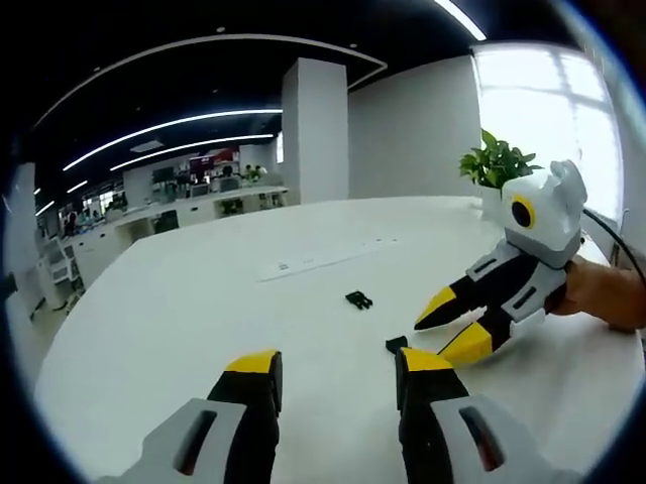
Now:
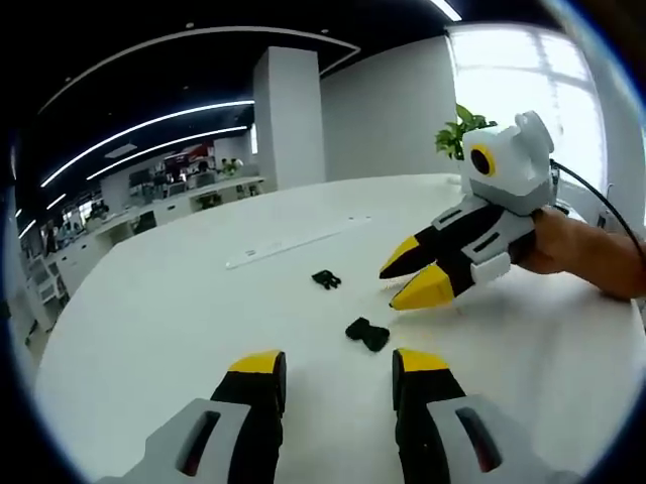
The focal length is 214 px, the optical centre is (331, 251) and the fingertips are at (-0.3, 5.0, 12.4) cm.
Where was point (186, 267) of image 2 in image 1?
[214, 275]
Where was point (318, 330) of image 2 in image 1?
[352, 348]
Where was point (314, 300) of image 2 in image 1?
[346, 320]
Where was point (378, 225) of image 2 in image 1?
[407, 249]
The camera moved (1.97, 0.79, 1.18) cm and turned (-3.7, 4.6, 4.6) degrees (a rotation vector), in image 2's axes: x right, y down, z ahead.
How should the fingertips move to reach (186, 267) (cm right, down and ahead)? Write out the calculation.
In image 1: (214, 275)
Lens distortion: too large to triangulate
Depth: about 26.6 cm
Right of the camera: about -21.8 cm
Down from the camera: about 2.4 cm
Offset = (right, down, depth) - fingertips = (-21.8, 2.4, 26.6) - (-0.3, 5.0, 12.4) = (-21.5, -2.6, 14.2) cm
Between the fingers? no
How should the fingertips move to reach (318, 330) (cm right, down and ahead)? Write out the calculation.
In image 1: (352, 348)
Lens distortion: too large to triangulate
Depth: about 15.4 cm
Right of the camera: about -1.0 cm
Down from the camera: about 5.9 cm
Offset = (right, down, depth) - fingertips = (-1.0, 5.9, 15.4) - (-0.3, 5.0, 12.4) = (-0.7, 0.9, 3.0) cm
Between the fingers? no
